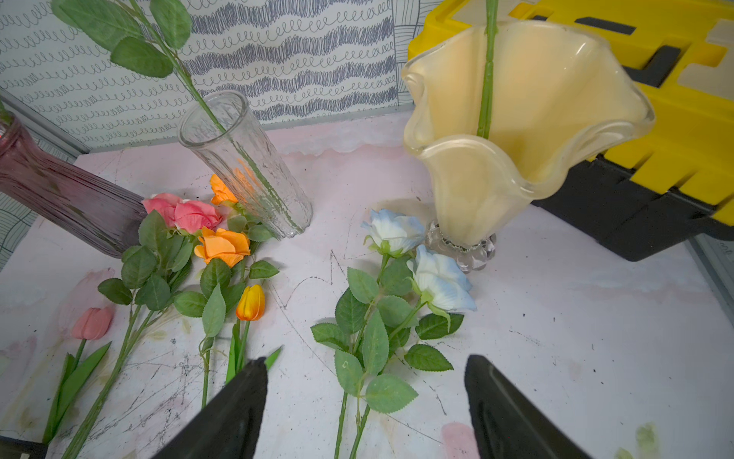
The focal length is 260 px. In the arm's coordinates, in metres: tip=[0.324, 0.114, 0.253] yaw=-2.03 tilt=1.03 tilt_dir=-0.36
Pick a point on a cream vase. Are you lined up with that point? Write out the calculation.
Cream vase: pixel (515, 119)
Going straight down, the gripper lands at: (397, 387)
Error right in the image ≈ 0.125 m
Error up in the image ≈ 0.188 m
Image right, in the arm's axes = (cos(yaw), sin(yaw)) = (cos(-2.03), sin(-2.03)) = (-0.443, -0.896)
Image up, in the arm's axes = (-sin(yaw), cos(yaw)) = (0.896, -0.443)
Move = error right × image right + error up × image up = 0.125 × (-0.443, -0.896) + 0.188 × (0.896, -0.443) = (0.113, -0.195) m
Goal = tip + move = (0.324, 0.114) + (0.113, -0.195) = (0.437, -0.081) m
Length of the move = √(0.113² + (-0.195)²) = 0.225 m
Lined up (within 0.02 m)? 0.225 ≥ 0.02, so no
